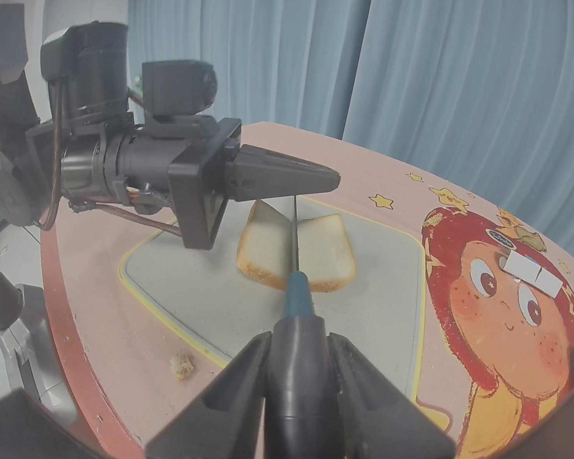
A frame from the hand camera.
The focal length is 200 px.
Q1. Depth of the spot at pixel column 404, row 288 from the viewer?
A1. 15.5 cm, roughly.

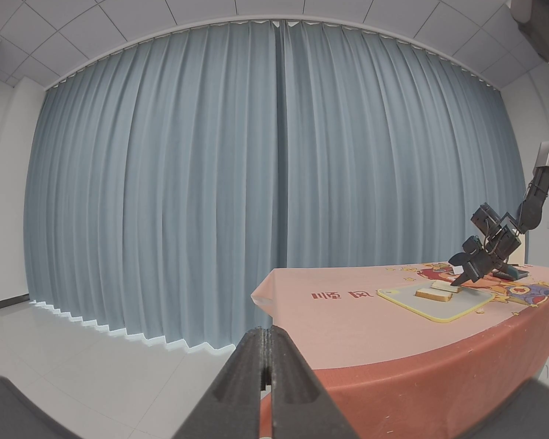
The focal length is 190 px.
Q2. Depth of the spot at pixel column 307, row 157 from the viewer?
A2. 125.8 cm, roughly.

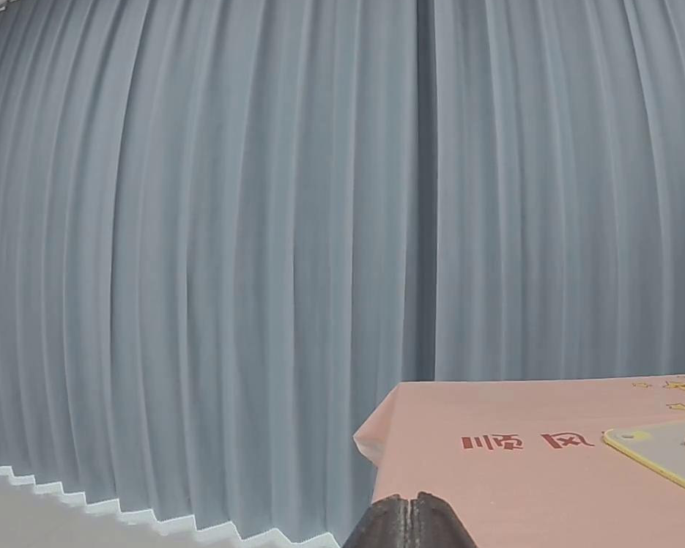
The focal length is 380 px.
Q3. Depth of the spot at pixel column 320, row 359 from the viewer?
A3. 122.3 cm, roughly.

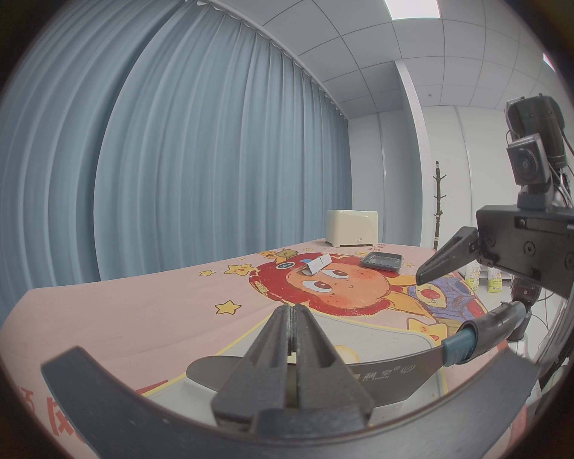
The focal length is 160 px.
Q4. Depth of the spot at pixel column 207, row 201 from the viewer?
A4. 83.4 cm, roughly.

